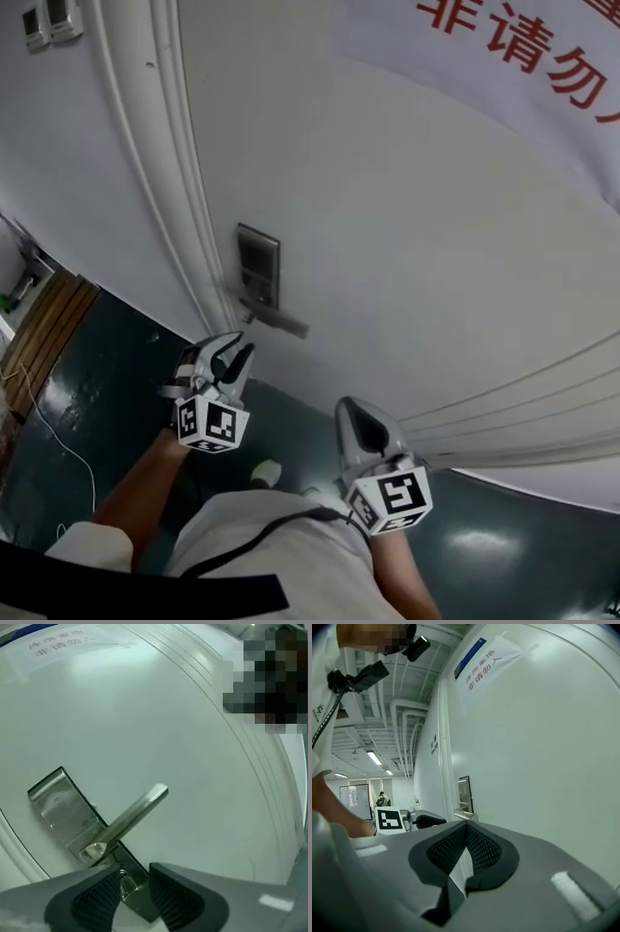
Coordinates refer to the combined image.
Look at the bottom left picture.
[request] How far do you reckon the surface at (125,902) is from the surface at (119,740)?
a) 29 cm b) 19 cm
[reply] a)
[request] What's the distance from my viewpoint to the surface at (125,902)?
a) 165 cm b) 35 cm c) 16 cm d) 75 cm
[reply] c)
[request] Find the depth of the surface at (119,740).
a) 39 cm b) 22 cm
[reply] b)
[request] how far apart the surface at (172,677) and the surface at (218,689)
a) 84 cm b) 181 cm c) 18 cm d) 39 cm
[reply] c)
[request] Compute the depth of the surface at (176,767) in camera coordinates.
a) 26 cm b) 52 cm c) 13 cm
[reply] a)
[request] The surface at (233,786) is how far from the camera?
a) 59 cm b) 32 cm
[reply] b)
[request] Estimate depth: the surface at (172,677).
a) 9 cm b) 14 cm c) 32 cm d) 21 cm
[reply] c)
